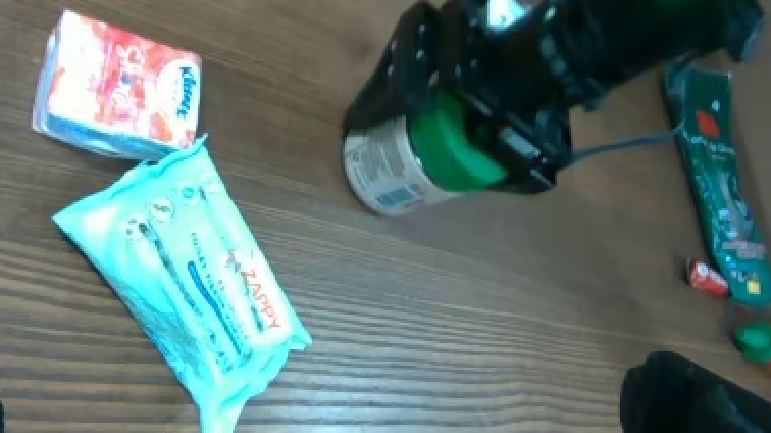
what sideways move puts the gripper in line with the red-and-white packet at column 119, row 92, in centimeters?
9.3 centimetres left.

How far to the side of the end effector does the teal wipes pack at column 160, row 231 lie, in centimeters?
7.1 centimetres left.

Teleop check — nudging the hand 30 centimetres forward, would it still be short of the red-and-white packet at column 119, row 92?
No.

Ignoring left-right and up-down, how far ahead of the fingers along the approach axis is the teal wipes pack, in centimeters?
17.6 centimetres.

